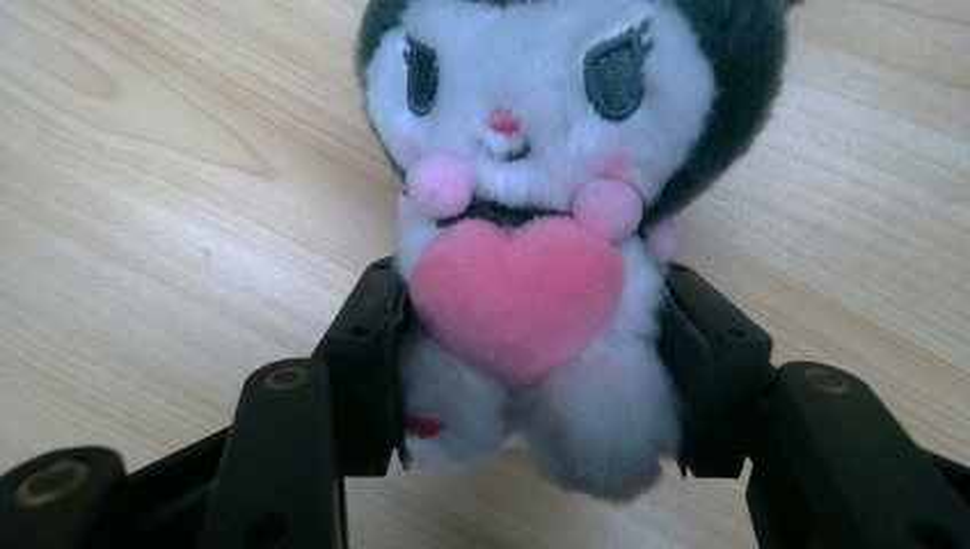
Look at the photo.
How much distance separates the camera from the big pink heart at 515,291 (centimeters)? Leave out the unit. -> 6.5
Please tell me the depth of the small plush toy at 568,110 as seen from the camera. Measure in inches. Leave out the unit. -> 2.5
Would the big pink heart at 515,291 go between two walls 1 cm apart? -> no
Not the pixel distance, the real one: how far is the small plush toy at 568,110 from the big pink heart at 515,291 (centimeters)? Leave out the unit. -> 2.4
